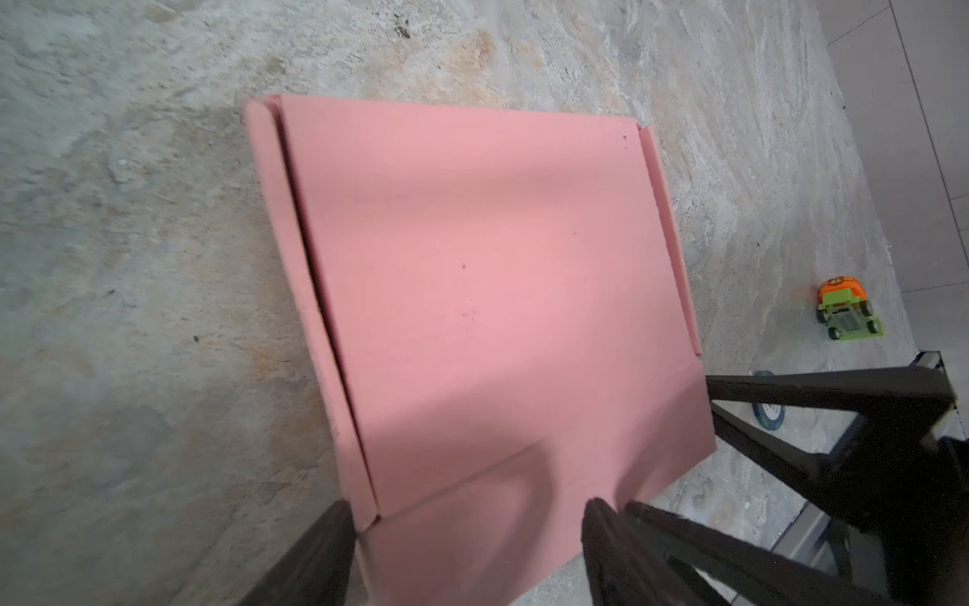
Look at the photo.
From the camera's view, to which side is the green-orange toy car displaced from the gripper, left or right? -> Right.
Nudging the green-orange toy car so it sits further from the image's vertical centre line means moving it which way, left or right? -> Right.
